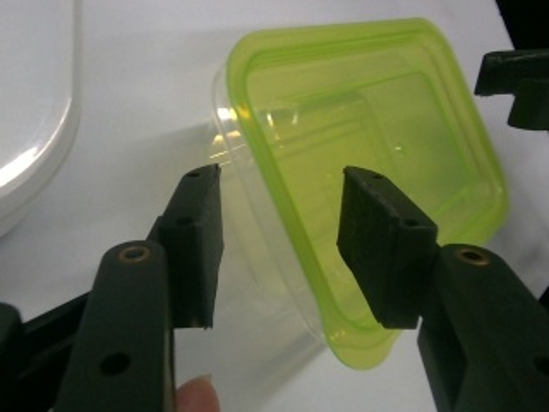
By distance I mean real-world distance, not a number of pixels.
Please estimate how far the spot at (12, 290) lies from the spot at (266, 251). Reply in plain English.
Answer:
0.094 meters or so.
What depth would a depth sensor at the camera report for the spot at (6, 138)? Reply in plain English.
Answer:
Roughly 0.060 meters from the viewpoint.
Taking 0.06 meters as the threshold, is the spot at (426, 251) beyond it from the camera? True or false?
Answer:
True.
Is the spot at (12, 290) less than 0.04 meters away from where the picture was taken? True or false?
Answer:
False.
Compute the norm of the vector from the spot at (230, 359) to the spot at (184, 193). Reply in plain English.
Answer:
Roughly 0.081 meters in a straight line.
camera to the spot at (230, 359) distance pls
Reply in plain English.
Answer:
It's roughly 0.143 meters from the lens.
ok so the spot at (266, 251) and the spot at (184, 193), which one is further away from the camera in this shot
Reply in plain English.
Answer:
That would be the spot at (266, 251).
